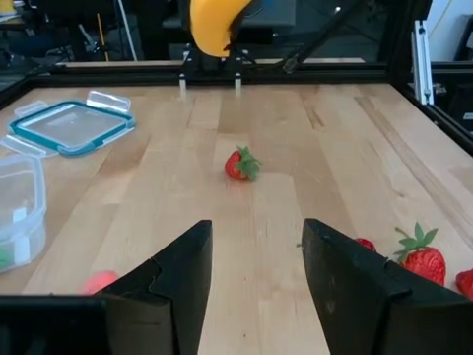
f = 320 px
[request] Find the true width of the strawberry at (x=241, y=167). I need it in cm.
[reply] 3.7 cm
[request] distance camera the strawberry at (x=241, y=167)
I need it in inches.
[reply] 14.0 in
